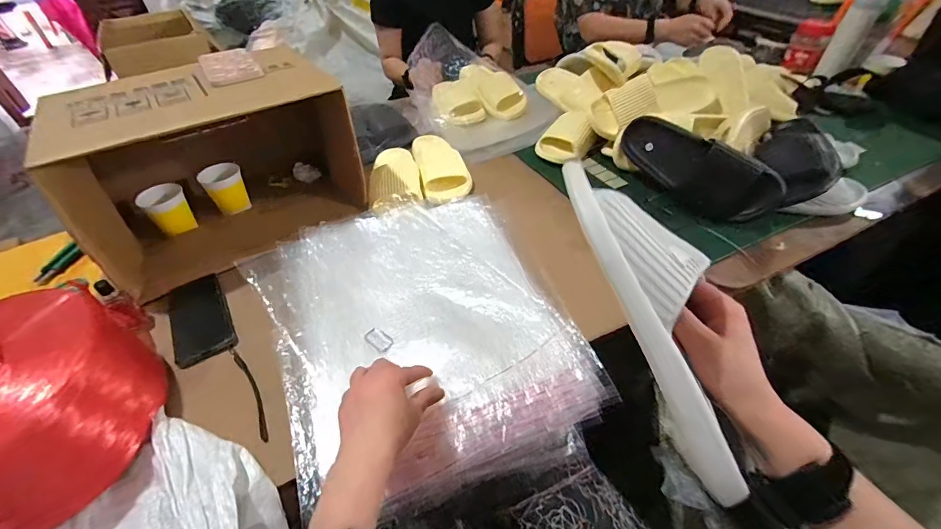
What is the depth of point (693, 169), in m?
0.70
